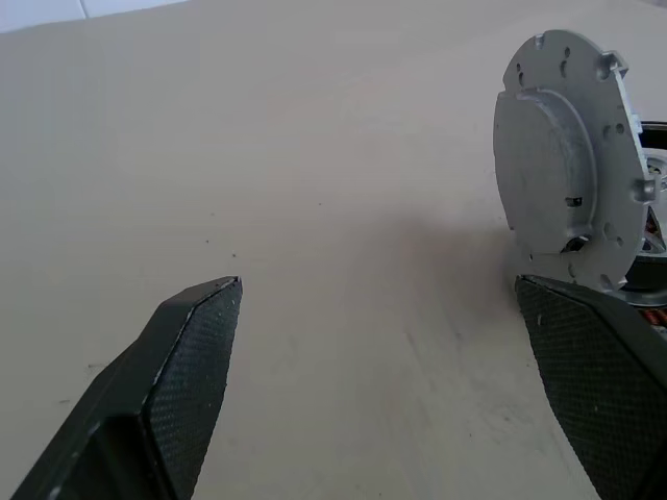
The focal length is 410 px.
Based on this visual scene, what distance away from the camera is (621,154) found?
0.113m

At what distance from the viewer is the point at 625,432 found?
0.064 metres

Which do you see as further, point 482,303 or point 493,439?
point 482,303

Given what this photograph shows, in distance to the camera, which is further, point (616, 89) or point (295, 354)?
point (295, 354)

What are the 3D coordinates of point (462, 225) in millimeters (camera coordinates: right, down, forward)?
(71, -15, 232)

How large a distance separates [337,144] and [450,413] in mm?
197

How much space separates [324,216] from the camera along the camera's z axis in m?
0.237

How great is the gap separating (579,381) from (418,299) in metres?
0.120

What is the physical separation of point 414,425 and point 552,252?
0.082 m

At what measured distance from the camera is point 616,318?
0.070m

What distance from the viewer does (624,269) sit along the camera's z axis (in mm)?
119

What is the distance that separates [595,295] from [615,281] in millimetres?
56

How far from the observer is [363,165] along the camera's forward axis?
0.896 feet

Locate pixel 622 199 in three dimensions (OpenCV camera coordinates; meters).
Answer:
(0.081, -0.015, 0.115)

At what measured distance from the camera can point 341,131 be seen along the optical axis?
0.303 meters

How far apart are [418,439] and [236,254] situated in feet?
0.407

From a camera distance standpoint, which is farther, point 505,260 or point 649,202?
point 505,260

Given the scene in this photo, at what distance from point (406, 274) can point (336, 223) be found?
5.2 centimetres

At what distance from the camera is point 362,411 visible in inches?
6.20

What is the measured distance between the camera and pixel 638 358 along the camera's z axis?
6.2cm

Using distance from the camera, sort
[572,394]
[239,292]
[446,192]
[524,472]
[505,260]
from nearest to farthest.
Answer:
1. [572,394]
2. [239,292]
3. [524,472]
4. [505,260]
5. [446,192]

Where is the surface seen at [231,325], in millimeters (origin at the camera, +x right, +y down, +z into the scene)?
(-25, 18, 99)

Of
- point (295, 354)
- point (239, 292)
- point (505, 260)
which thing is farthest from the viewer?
point (505, 260)
